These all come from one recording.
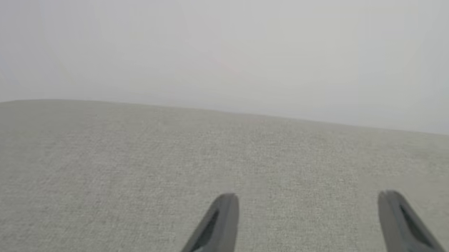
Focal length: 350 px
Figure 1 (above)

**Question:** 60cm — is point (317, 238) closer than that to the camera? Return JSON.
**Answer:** {"value": true}

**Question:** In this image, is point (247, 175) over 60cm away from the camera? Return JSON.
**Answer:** {"value": false}

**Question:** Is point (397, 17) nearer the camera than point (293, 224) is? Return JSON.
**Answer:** {"value": false}

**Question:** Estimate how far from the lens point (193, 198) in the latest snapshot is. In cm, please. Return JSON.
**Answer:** {"value_cm": 31.0}

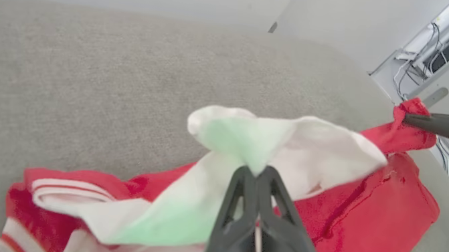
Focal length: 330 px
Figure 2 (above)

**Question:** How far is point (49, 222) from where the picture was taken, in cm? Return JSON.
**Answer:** {"value_cm": 18.8}

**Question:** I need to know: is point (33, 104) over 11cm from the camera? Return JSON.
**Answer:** {"value": true}

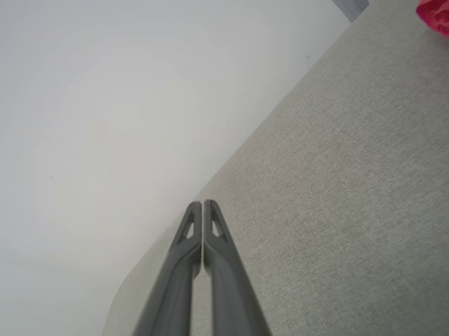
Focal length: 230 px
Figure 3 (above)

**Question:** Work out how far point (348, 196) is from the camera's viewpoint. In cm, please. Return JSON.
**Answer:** {"value_cm": 20.2}

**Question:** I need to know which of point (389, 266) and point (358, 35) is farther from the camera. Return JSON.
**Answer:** {"value": "point (358, 35)"}

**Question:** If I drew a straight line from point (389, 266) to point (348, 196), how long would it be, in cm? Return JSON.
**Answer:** {"value_cm": 5.9}

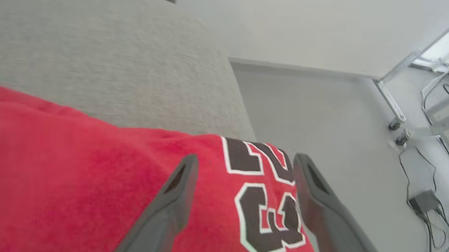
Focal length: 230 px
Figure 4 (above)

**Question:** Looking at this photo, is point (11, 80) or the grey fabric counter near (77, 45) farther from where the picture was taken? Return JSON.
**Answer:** {"value": "grey fabric counter near (77, 45)"}

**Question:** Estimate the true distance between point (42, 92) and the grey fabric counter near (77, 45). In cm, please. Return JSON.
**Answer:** {"value_cm": 6.4}

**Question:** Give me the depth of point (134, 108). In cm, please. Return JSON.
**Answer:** {"value_cm": 21.3}

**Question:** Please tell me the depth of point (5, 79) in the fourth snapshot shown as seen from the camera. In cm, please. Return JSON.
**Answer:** {"value_cm": 18.5}

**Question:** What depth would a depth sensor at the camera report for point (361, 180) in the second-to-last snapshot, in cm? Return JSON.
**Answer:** {"value_cm": 20.0}

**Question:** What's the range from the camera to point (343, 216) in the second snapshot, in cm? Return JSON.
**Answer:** {"value_cm": 31.3}

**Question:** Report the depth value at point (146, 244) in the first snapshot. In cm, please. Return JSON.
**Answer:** {"value_cm": 26.6}

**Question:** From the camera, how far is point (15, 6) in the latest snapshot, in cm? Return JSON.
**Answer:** {"value_cm": 23.0}

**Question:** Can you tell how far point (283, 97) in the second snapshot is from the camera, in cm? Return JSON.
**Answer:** {"value_cm": 40.4}

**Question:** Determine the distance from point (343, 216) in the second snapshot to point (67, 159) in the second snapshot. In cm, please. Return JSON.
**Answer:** {"value_cm": 24.5}

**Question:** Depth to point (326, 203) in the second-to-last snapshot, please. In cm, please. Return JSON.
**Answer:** {"value_cm": 21.4}

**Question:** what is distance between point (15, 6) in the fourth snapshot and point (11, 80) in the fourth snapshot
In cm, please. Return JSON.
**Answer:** {"value_cm": 10.2}

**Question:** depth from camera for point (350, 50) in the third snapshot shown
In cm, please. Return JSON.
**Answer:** {"value_cm": 30.9}

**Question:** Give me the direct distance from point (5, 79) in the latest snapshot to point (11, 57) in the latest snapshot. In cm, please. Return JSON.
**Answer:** {"value_cm": 2.4}

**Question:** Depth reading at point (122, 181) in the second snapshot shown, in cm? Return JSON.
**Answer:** {"value_cm": 23.4}

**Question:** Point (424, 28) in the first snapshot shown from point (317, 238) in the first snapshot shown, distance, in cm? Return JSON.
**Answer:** {"value_cm": 49.7}

